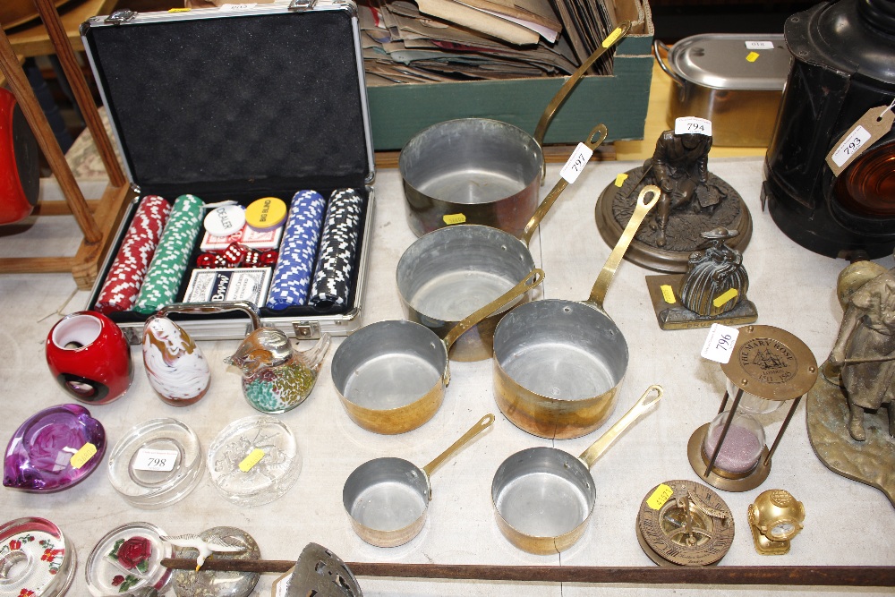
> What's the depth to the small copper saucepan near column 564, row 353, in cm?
115.9 cm.
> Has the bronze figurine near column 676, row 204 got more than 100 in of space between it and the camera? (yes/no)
No.
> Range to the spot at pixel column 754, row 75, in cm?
132.1 cm.
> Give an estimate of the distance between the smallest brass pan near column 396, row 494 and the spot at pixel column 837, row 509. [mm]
410 mm.
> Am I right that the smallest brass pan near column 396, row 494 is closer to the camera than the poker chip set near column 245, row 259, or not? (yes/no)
Yes.
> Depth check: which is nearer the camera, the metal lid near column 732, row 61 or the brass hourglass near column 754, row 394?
The brass hourglass.
